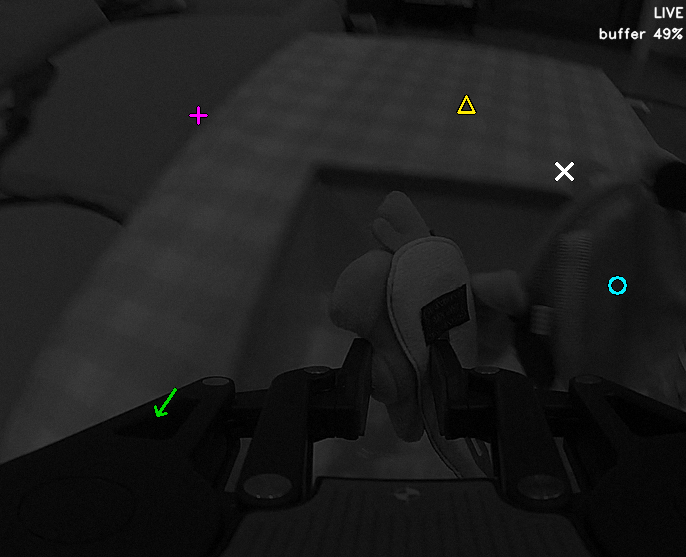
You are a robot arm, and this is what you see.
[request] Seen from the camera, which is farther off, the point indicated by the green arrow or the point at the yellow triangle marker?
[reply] point at the yellow triangle marker
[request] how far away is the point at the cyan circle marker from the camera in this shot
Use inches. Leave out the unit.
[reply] 6.3
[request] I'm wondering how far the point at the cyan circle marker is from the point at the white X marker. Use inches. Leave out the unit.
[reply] 14.1
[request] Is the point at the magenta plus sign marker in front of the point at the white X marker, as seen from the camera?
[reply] no
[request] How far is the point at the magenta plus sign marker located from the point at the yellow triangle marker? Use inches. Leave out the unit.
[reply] 14.2
